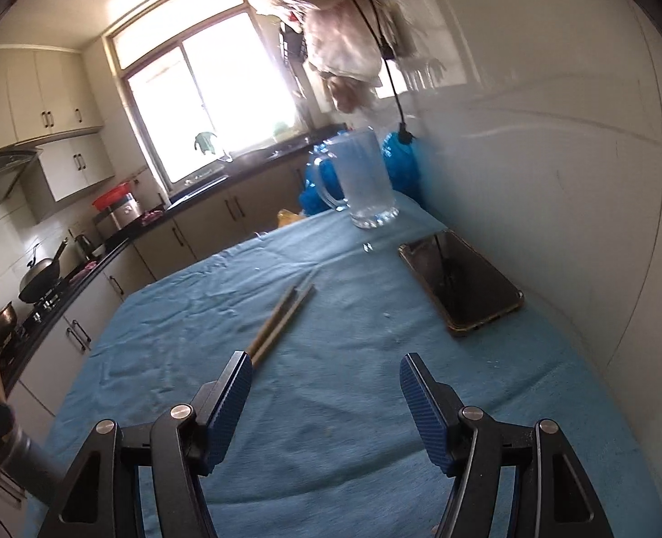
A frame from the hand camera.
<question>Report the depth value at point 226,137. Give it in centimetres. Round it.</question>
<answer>179 centimetres.</answer>
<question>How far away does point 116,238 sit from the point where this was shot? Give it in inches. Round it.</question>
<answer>53 inches.</answer>
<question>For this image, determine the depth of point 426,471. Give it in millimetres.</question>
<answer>129 millimetres.</answer>
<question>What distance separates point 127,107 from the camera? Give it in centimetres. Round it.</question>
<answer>144 centimetres.</answer>
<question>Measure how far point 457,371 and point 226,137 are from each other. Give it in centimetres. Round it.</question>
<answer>210 centimetres.</answer>
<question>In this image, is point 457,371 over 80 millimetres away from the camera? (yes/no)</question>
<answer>Yes.</answer>
